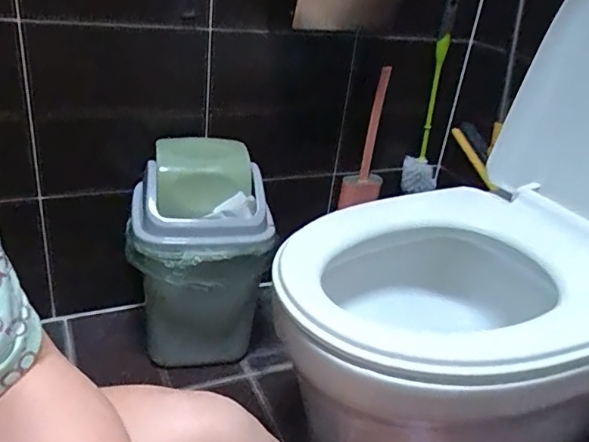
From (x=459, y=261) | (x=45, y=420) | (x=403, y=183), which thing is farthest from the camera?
(x=403, y=183)

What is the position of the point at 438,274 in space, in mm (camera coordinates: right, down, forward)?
(232, 86, 858)

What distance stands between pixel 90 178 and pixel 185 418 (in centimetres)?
77.1

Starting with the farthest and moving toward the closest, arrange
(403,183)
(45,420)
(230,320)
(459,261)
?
(403,183) → (230,320) → (459,261) → (45,420)

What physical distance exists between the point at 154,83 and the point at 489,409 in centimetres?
78.2

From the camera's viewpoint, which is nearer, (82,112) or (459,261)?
(459,261)

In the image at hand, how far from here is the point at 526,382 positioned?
0.52 metres

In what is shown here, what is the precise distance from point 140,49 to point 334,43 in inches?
14.58

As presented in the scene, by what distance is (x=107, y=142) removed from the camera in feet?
3.37

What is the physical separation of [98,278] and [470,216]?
2.485 feet

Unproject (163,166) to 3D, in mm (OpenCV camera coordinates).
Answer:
(-233, -97, 948)

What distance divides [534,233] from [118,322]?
2.695 ft

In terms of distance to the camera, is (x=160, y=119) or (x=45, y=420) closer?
(x=45, y=420)

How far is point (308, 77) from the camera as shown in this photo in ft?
3.56

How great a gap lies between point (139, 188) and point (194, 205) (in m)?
0.12

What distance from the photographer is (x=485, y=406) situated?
0.53 meters

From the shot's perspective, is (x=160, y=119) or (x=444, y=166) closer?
(x=160, y=119)

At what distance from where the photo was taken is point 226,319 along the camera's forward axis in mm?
939

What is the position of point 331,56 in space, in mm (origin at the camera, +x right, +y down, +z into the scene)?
(73, -330, 1068)

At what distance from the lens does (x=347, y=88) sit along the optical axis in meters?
1.16

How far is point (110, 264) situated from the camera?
1114 millimetres

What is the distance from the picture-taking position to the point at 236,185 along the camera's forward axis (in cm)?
96.1

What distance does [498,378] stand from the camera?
0.51 meters
